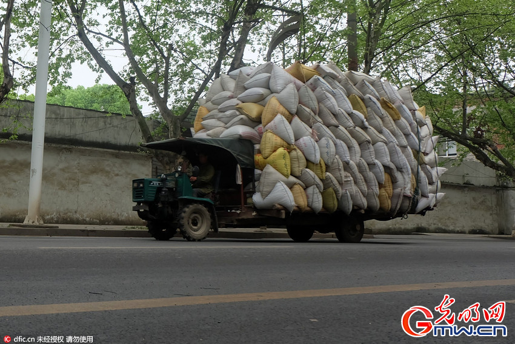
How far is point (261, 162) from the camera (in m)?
11.52
